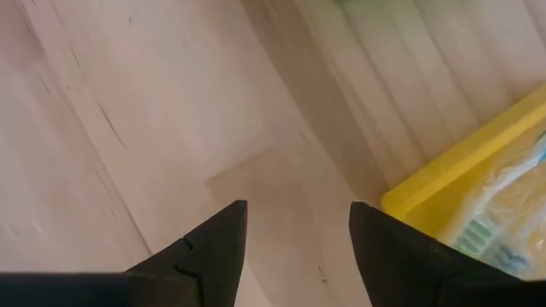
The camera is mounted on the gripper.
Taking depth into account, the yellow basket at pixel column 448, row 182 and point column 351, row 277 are 7.6 cm apart.
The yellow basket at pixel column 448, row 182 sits 16.6 cm from the camera.
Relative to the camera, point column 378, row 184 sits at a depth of 17.7 cm.
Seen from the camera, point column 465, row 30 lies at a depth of 17.5 cm.
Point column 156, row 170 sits 17.6 cm from the camera.
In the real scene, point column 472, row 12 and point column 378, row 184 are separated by 11.1 cm, point to point.
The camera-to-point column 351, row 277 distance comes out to 17.8 cm.
